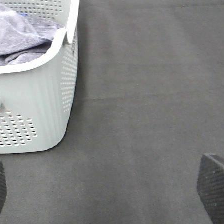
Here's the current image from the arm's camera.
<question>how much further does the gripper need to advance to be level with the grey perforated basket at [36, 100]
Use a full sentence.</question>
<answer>The fingertips would draw level with the grey perforated basket at [36, 100] after a forward move of 18.0 cm.</answer>
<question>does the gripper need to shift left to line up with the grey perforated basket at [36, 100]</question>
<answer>yes</answer>
